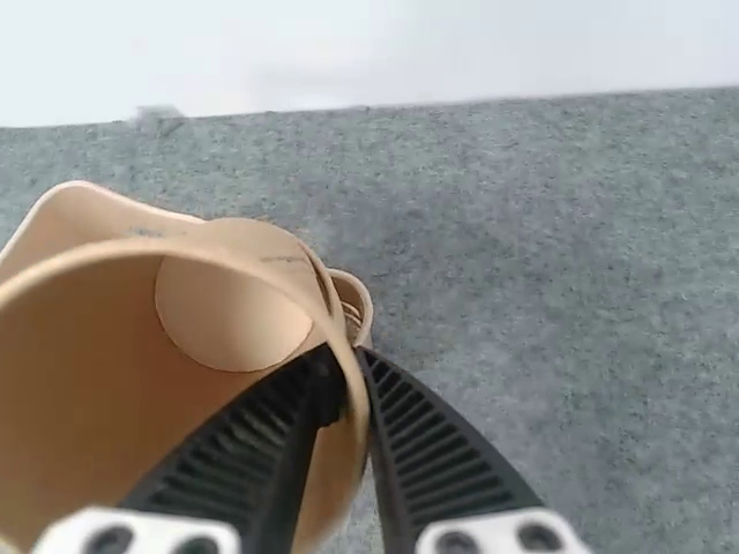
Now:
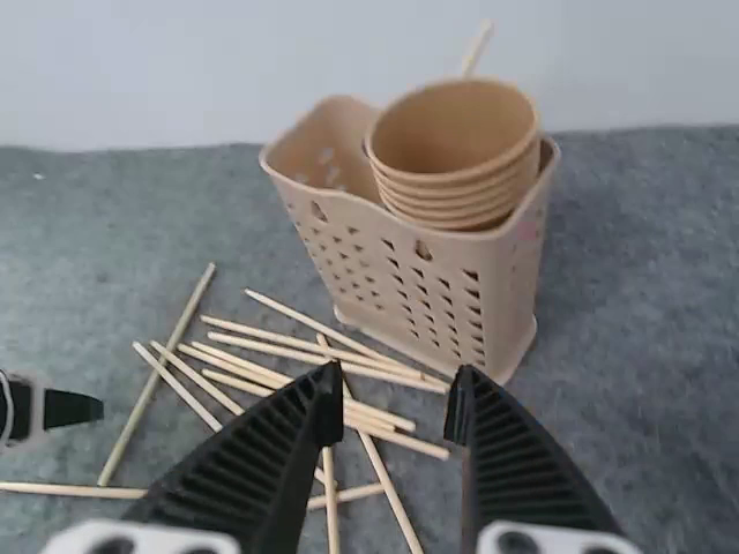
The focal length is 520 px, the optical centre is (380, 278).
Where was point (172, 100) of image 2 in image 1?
out of view
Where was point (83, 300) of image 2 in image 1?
out of view
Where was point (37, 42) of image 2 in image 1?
out of view
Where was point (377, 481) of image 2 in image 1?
out of view
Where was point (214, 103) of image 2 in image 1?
out of view
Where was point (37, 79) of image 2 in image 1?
out of view
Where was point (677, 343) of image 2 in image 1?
[509, 399]
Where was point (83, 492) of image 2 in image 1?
out of view
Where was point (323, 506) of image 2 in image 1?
out of view
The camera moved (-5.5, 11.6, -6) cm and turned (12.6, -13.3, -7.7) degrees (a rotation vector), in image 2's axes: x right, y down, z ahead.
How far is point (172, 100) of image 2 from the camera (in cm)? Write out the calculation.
Match in image 1: out of view, so can't triangulate
Depth by eye ~ 58.8 cm
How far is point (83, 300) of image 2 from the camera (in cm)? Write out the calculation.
Match in image 1: out of view, so can't triangulate
Depth by eye ~ 49.2 cm
